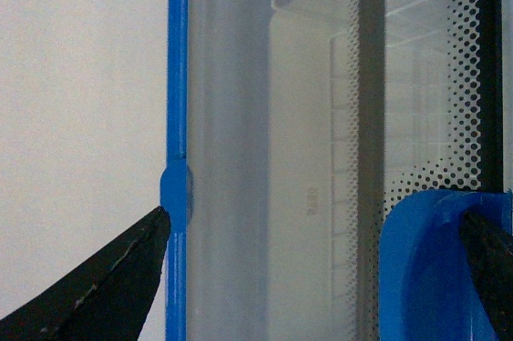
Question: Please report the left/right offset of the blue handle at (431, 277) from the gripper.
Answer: Right by 3 centimetres.

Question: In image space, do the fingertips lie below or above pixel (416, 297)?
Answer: Above.

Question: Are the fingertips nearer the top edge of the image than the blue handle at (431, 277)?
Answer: Yes.

